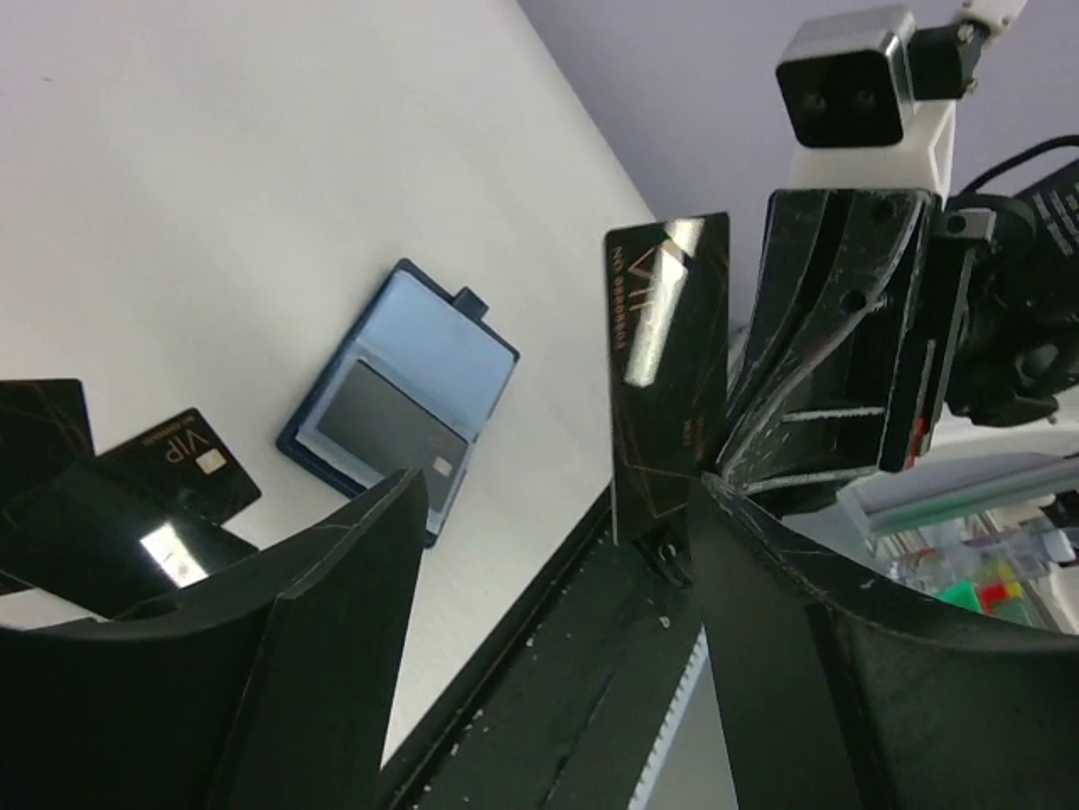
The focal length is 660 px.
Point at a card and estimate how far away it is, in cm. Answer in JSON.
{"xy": [177, 459], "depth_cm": 29.6}
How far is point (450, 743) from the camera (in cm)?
33.6
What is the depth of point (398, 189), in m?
0.47
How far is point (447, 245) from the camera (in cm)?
48.0
